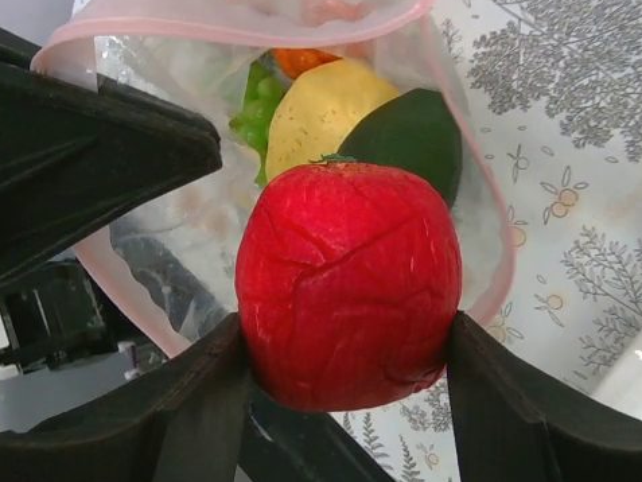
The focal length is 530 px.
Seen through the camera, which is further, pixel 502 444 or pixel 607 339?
pixel 607 339

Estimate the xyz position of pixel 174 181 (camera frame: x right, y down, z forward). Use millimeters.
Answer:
(-44, -18, 164)

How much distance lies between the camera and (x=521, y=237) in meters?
0.295

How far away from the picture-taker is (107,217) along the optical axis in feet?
0.527

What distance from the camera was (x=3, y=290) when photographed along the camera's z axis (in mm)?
404

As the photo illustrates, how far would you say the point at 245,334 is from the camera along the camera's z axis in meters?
0.129

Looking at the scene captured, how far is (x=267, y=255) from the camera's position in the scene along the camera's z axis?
125 mm

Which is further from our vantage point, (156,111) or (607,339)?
(607,339)

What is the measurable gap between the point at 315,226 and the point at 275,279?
15 millimetres

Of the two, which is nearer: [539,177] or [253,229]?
[253,229]

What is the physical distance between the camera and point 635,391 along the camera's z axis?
0.193 meters

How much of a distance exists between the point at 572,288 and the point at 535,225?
4.0 cm

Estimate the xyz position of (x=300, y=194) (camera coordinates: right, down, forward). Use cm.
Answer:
(-0.5, -1.1, 12.7)

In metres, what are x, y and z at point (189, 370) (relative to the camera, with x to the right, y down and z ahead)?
(-0.024, 0.024, 0.099)

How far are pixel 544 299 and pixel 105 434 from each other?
0.272m

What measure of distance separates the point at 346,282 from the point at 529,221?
20.7cm

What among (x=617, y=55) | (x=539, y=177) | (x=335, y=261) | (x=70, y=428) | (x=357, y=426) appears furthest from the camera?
(x=357, y=426)

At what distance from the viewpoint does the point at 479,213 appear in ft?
1.005

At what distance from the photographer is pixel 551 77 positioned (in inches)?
10.87

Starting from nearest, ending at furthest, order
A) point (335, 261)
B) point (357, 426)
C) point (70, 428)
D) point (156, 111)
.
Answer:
1. point (70, 428)
2. point (335, 261)
3. point (156, 111)
4. point (357, 426)

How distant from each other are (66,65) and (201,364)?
9.4cm

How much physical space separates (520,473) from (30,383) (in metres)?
0.833

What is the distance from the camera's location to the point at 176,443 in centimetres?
8.1
